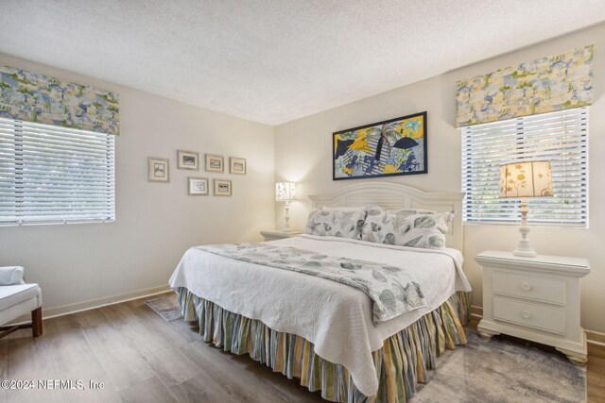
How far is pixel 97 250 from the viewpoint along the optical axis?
3.08 m

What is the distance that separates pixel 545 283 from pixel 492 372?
30.1 inches

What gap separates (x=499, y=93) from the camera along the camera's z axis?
2604mm

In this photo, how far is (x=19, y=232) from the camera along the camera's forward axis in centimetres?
264

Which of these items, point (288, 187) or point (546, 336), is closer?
point (546, 336)

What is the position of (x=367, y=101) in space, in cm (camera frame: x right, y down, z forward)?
(84, -130, 365)

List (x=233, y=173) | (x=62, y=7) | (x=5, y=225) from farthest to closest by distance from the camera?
(x=233, y=173), (x=5, y=225), (x=62, y=7)

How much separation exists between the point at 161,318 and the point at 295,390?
1.72 m

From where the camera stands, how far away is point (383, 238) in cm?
276

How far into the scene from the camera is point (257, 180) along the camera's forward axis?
4684mm

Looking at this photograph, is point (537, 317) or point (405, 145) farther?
point (405, 145)

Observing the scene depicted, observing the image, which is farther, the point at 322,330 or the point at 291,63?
the point at 291,63

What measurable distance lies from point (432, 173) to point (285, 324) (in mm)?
2313

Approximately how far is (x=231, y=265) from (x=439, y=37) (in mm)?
2483

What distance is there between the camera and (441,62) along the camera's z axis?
8.99 ft

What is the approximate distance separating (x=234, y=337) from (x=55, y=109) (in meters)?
2.84

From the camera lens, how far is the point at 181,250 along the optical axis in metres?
3.73

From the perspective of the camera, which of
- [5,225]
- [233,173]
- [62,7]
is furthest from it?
[233,173]

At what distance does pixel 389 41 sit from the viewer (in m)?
2.37

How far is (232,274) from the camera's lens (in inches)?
81.2

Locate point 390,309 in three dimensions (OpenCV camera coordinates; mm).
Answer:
(460, 561, 1468)

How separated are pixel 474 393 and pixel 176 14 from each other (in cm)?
312

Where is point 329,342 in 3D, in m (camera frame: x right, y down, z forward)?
(0.13, 0.70, 1.40)
